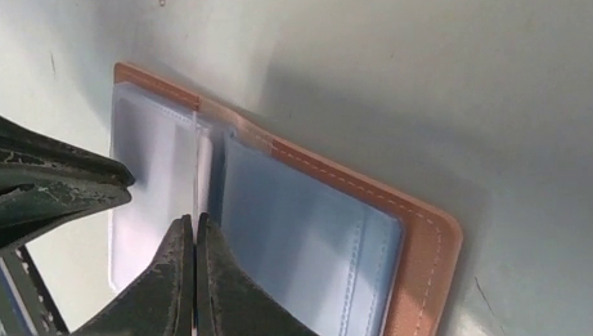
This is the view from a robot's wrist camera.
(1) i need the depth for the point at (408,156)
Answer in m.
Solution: 0.139 m
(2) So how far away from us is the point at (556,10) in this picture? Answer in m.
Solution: 0.111 m
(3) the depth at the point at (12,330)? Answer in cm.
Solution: 43.6 cm
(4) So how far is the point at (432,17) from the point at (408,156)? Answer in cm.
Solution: 3.2 cm
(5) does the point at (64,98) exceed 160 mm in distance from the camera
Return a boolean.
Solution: True
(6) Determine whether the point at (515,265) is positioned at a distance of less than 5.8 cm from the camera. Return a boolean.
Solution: False
